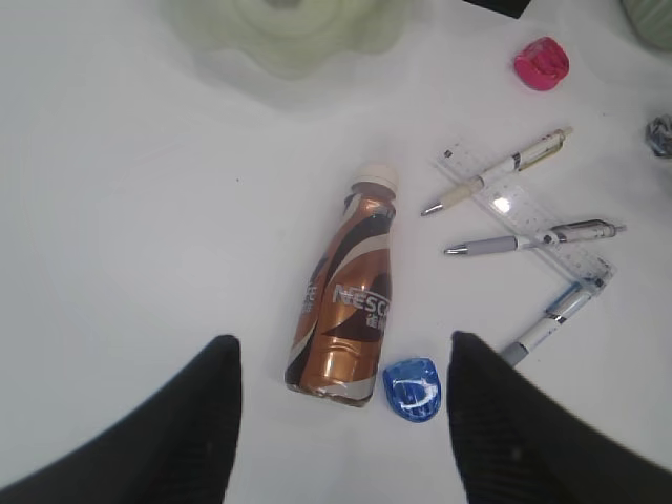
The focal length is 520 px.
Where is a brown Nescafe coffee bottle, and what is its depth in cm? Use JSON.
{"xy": [337, 345], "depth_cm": 31.6}
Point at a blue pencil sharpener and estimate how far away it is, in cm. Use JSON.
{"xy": [412, 382], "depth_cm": 35.4}
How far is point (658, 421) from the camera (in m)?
0.387
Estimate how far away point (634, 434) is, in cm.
38.2
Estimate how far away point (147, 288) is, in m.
0.367
